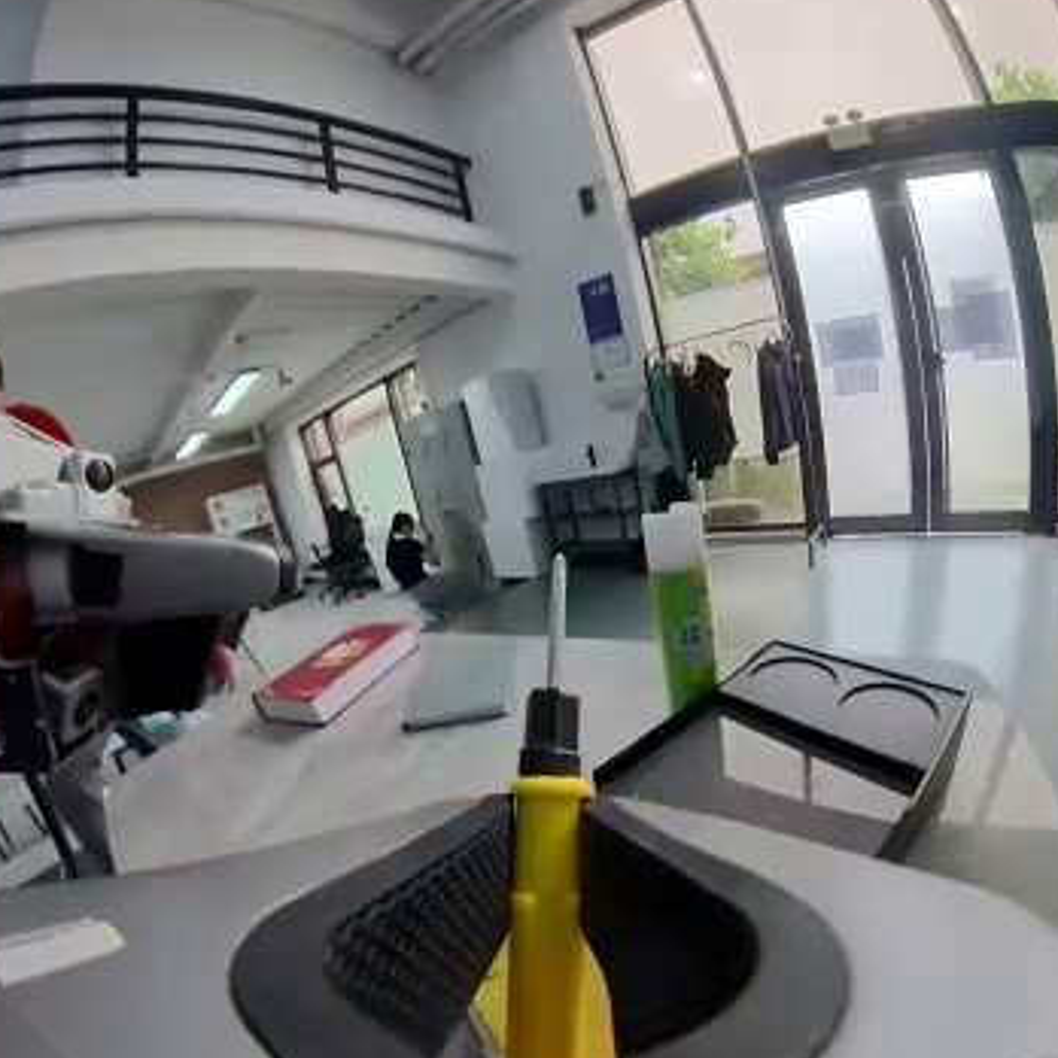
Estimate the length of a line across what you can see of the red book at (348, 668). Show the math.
Actual span ≈ 28.8 cm
Edge pixels: (275, 719), (411, 626)
Span in the image = √((411 - 275)² + (719 - 626)²) = 165 px
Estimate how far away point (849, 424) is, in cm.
274.2
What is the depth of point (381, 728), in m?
0.615
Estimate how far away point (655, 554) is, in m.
0.412
